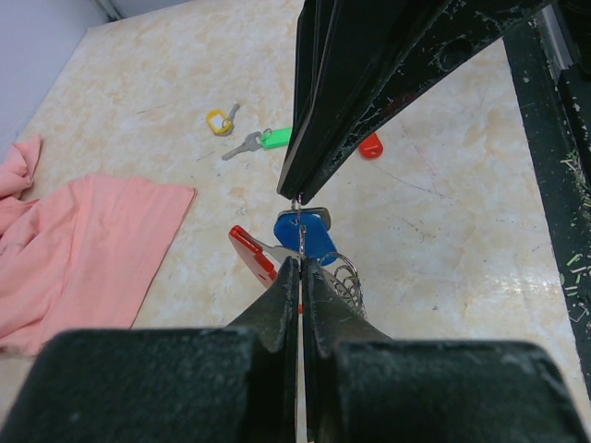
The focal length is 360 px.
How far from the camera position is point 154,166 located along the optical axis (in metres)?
0.441

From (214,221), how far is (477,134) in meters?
0.267

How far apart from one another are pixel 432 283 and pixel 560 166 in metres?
0.159

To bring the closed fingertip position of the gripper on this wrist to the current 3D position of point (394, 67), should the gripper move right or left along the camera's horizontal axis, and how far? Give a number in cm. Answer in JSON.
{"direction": "right", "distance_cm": 2.6}

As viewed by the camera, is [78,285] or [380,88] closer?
[380,88]

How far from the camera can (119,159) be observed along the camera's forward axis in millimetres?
469

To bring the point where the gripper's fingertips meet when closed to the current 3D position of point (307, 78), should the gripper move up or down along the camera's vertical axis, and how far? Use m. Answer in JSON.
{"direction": "up", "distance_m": 0.077}

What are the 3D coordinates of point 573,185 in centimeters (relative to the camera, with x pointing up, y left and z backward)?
(3.0, -22.8, -29.8)

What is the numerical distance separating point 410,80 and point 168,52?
57.3 centimetres

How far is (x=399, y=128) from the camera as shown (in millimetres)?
361

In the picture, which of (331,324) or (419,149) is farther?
(419,149)

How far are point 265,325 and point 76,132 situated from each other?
1.894 feet

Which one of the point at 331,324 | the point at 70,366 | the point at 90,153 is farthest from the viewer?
the point at 90,153

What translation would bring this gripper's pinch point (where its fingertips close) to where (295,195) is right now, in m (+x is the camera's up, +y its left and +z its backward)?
(0.030, 0.003, 0.006)

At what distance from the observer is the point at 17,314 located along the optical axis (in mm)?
358

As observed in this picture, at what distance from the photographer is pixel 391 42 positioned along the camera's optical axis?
0.100 m

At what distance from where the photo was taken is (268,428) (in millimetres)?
57

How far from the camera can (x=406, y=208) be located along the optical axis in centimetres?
31.5

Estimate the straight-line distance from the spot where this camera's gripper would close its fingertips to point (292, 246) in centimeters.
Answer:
1.6

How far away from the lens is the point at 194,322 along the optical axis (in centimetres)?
32.1

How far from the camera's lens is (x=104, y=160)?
1.566 feet

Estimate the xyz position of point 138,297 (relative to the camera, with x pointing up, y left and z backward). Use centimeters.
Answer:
(-7.3, 15.7, -34.8)

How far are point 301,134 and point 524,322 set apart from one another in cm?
22.0

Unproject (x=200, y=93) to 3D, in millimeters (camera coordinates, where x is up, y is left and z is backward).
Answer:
(174, 135, -488)

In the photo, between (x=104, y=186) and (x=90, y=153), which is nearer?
(x=104, y=186)

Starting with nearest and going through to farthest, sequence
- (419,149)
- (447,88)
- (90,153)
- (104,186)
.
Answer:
(419,149) → (447,88) → (104,186) → (90,153)

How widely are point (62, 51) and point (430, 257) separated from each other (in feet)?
2.429
